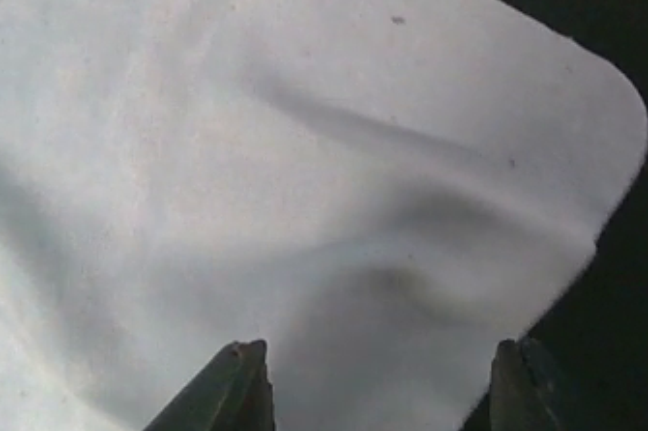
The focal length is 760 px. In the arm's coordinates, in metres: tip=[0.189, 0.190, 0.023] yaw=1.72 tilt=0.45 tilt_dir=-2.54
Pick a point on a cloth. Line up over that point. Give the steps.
Cloth: at (107, 114)
Spot straight below the gripper: (402, 341)
Offset right in the image: about -0.047 m
Offset up in the image: about 0.032 m
Image right, in the arm's axes = (cos(yaw), sin(yaw)) = (cos(1.72), sin(1.72)) = (-0.149, 0.989)
Image up, in the arm's axes = (-sin(yaw), cos(yaw)) = (-0.989, -0.149)
Move = offset right * image right + offset up * image up = -0.047 * (-0.149, 0.989) + 0.032 * (-0.989, -0.149) = (-0.025, -0.051) m
New position = tip + move = (0.189, 0.190) + (-0.025, -0.051) = (0.164, 0.139) m
Distance to move = sqrt((-0.025)^2 + (-0.051)^2) = 0.057 m
Lined up already (within 0.02 m)? 0.057 >= 0.02, so no
